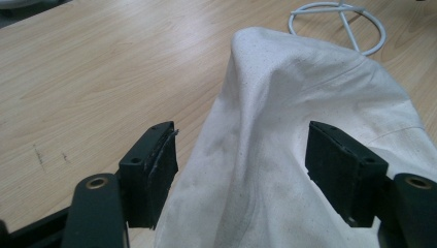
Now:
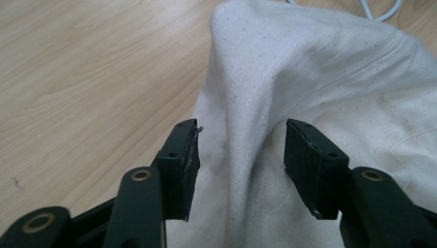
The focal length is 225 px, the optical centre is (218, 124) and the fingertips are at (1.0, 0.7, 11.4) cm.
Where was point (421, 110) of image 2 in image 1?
[384, 115]
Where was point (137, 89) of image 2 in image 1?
[165, 93]
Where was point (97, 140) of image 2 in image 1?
[130, 129]
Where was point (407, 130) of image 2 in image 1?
[376, 132]
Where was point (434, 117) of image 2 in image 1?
[394, 121]
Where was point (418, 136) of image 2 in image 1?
[384, 137]
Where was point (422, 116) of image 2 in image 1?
[385, 120]
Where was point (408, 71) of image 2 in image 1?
[370, 84]
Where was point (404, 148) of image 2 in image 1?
[373, 145]
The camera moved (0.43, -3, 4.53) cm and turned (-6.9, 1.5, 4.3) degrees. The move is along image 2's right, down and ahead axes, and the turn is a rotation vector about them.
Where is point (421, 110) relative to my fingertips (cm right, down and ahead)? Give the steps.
Same point in image 1: (384, 115)
Lens distortion: small
With the camera's turn undone = (384, 115) rotated by (6.9, -1.5, -4.3) degrees = (375, 76)
Parallax in x = 375 − 421 = -46 px
Pixels from centre = 375 − 218 = 157 px
Depth = (focal length × move right − pixels from centre × move ahead) / parallax = (225 × 0.43 − 157 × 4.53) / (-46) = (96.75 − 711.21) / (-46) = -614.46 / (-46) = 13.4 cm
Right of the camera = (x − centre x) × depth / focal length = (421 − 218) × 13.4 / 225 = 12.1 cm
Down from the camera = (y − centre y) × depth / focal length = (110 − 124) × 13.4 / 225 = -0.8 cm
Offset = (right, down, depth) − fingertips = (12.1, -0.8, 13.4) − (1.0, 0.7, 11.4) = (11.1, -1.5, 2.0) cm
Between the fingers? no
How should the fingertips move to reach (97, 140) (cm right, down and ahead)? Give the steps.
Same point in image 1: (130, 129)
Lens distortion: small
With the camera's turn undone = (130, 129) rotated by (6.9, -1.5, -4.3) degrees = (122, 109)
Parallax in y = 109 − 140 = -31 px
Pixels from centre = 109 − 124 = -15 px
Depth = (focal length × move down − pixels from centre × move ahead) / parallax = (225 × (-3) − (-15) × 4.53) / (-31) = (-675 − (-67.95)) / (-31) = -607.05 / (-31) = 19.6 cm
Right of the camera ≈ -10.7 cm
Down from the camera ≈ 1.4 cm
Offset = (right, down, depth) − fingertips = (-10.7, 1.4, 19.6) − (1.0, 0.7, 11.4) = (-11.7, 0.7, 8.2) cm
Between the fingers? no
